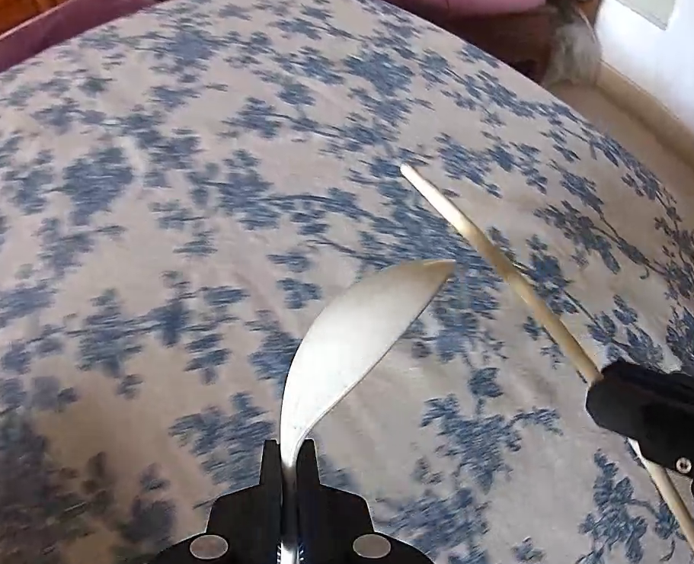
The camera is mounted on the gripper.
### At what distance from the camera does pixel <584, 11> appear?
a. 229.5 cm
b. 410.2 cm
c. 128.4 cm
c

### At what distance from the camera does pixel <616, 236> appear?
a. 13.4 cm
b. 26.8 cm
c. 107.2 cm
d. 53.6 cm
b

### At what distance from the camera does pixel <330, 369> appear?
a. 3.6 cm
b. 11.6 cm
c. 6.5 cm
b

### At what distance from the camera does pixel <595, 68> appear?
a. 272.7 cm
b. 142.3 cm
b

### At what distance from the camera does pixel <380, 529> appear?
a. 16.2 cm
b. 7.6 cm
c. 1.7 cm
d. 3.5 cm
a

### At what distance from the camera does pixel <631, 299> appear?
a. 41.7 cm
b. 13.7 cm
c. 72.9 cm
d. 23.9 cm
d

